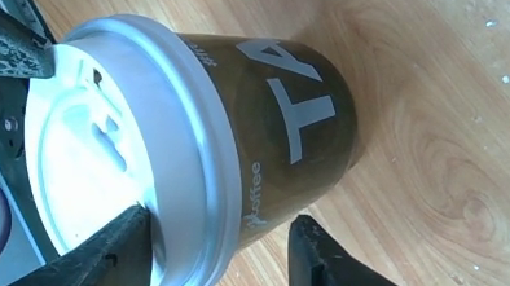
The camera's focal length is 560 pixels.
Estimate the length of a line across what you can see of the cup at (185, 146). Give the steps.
True span ≈ 7.8 cm
Edge pixels: (84, 24), (259, 235)
Apparent span = √((259 - 84)² + (235 - 24)²) = 274 px
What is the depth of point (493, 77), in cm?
17.8
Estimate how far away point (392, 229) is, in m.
0.22
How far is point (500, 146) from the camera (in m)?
0.18
